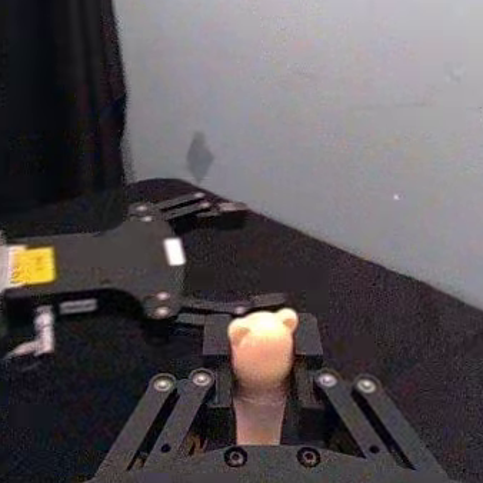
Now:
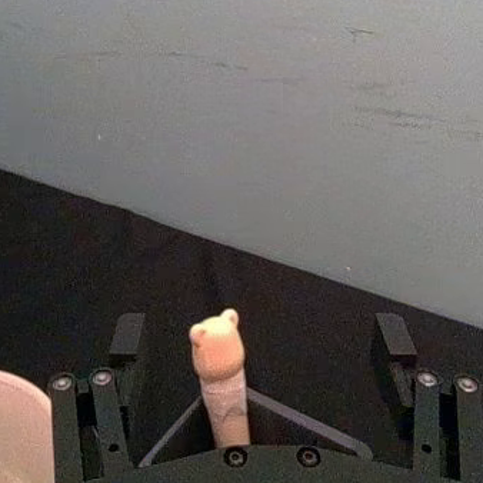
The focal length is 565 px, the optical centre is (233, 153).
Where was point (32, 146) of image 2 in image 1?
[313, 200]
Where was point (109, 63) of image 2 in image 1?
[416, 116]
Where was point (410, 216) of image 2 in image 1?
out of view
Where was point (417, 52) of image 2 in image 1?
out of view
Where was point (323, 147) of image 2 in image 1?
out of view
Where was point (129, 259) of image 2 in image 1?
[439, 347]
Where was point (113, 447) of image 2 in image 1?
on the gripper
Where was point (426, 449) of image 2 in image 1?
on the gripper
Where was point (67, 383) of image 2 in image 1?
on the gripper
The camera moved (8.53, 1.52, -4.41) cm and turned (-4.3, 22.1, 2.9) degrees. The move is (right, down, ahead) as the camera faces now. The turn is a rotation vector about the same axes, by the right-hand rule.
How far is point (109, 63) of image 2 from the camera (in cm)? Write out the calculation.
Match in image 1: (416, 116)
Lens distortion: small
Corrected for the turn = (416, 116) rotated by (4.3, -22.1, -2.9) degrees = (189, 72)
Disparity in x = 189 - 109 = 80 px
Pixels from centre = 189 - 233 = -44 px
Depth = (focal length * move right - pixels from centre * move ahead) / disparity = (565 * 8.53 - (-44) * (-4.41)) / 80 = (4819.45 - 194.04) / 80 = 4625.41 / 80 = 57.8 cm
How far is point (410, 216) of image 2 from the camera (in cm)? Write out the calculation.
Match in image 1: out of view, so can't triangulate
Depth: about 45.6 cm
